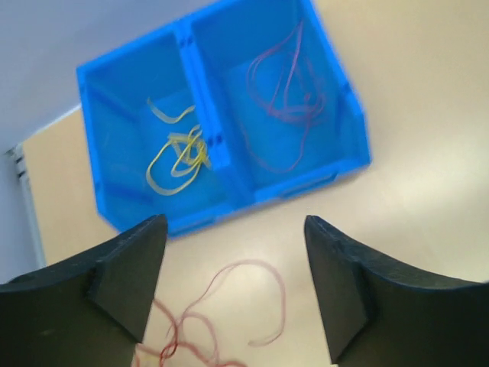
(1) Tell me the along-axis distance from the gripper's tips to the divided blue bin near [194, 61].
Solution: Something like 9.9 inches.
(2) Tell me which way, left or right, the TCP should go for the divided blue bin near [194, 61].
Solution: Left, judging by the image.
